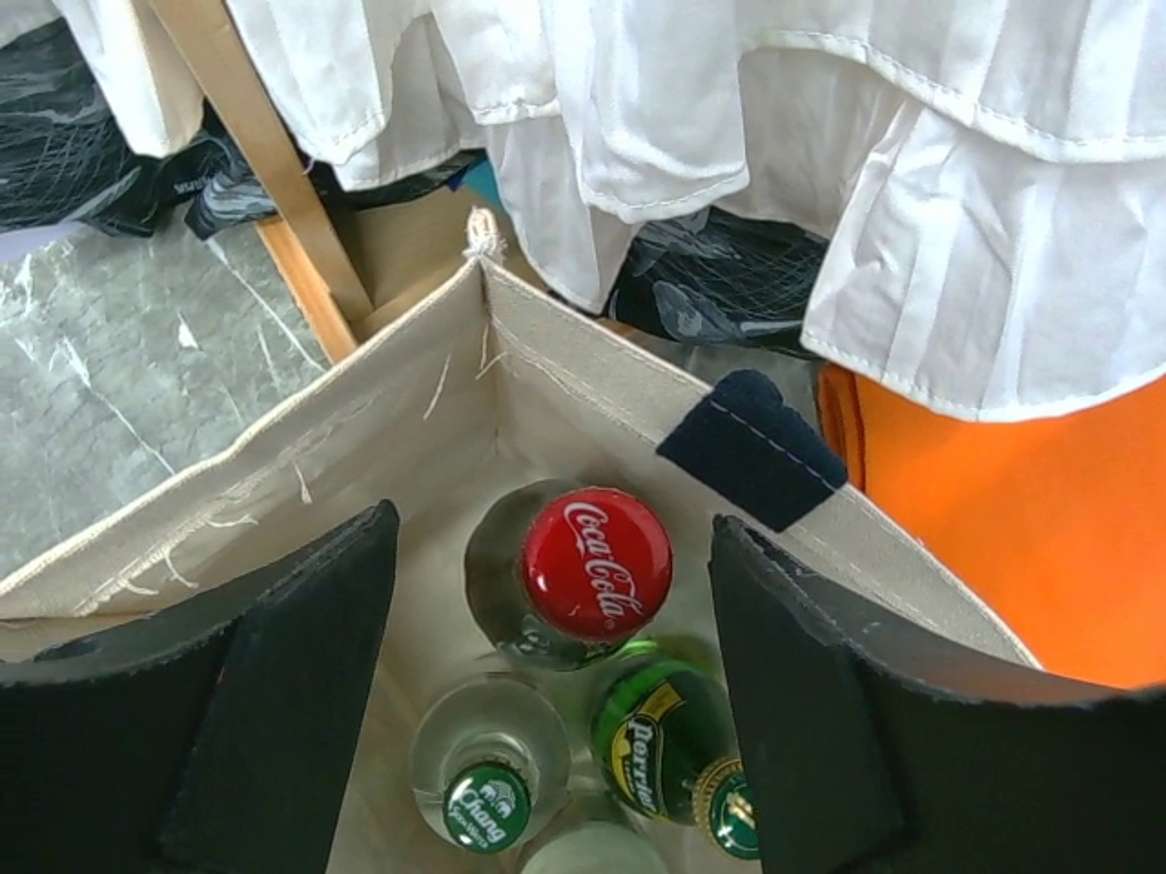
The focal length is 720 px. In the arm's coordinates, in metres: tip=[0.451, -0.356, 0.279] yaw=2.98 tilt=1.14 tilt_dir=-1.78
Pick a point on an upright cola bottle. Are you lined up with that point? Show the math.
Upright cola bottle: pixel (598, 561)
Going straight down, the gripper lands at: (552, 526)
Gap right in the picture ≈ 0.007 m
Gap up in the picture ≈ -0.009 m
Picture right, in the arm's axes = (cos(yaw), sin(yaw)) = (cos(2.98), sin(2.98)) = (-0.987, 0.161)
Picture up, in the arm's axes = (-sin(yaw), cos(yaw)) = (-0.161, -0.987)
Move = gap right × picture right + gap up × picture up = 0.007 × (-0.987, 0.161) + (-0.009) × (-0.161, -0.987) = (-0.005, 0.010) m
Goal = tip + move = (0.451, -0.356) + (-0.005, 0.010) = (0.446, -0.346) m
Length of the move = √((-0.005)² + 0.010²) = 0.011 m
Lined up (within 0.02 m)? 0.011 < 0.02, so yes
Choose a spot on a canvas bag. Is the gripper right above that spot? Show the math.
Canvas bag: pixel (347, 447)
Going straight down, the gripper lands at: (552, 526)
Gap right in the picture ≈ -0.050 m
Gap up in the picture ≈ 0.023 m
Picture right, in the arm's axes = (cos(yaw), sin(yaw)) = (cos(2.98), sin(2.98)) = (-0.987, 0.161)
Picture up, in the arm's axes = (-sin(yaw), cos(yaw)) = (-0.161, -0.987)
Move = gap right × picture right + gap up × picture up = -0.050 × (-0.987, 0.161) + 0.023 × (-0.161, -0.987) = (0.046, -0.031) m
Goal = tip + move = (0.451, -0.356) + (0.046, -0.031) = (0.497, -0.387) m
Length of the move = √(0.046² + (-0.031)²) = 0.055 m
Lined up (within 0.02 m)? 0.055 ≥ 0.02, so no
